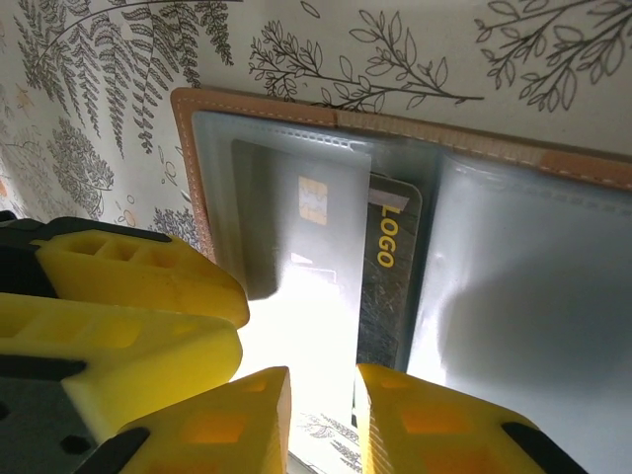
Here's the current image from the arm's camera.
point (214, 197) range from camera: 13.2cm
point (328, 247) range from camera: 10.8cm
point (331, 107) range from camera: 9.2cm
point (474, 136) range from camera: 7.3cm
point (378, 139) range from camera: 8.5cm
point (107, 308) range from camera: 9.5cm
